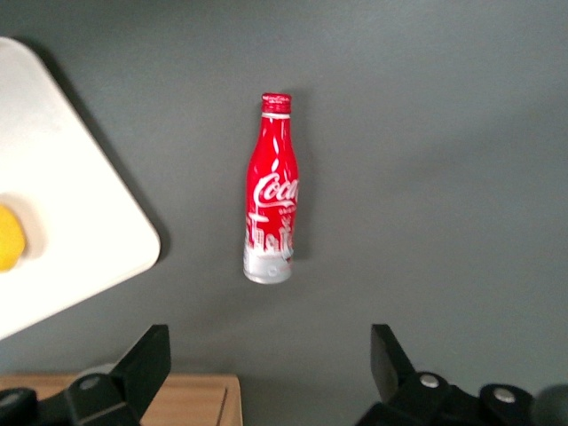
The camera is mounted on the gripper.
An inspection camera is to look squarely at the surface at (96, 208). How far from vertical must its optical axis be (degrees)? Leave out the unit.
1
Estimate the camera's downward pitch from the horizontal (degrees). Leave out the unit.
71
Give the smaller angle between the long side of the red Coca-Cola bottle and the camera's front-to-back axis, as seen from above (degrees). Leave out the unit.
1
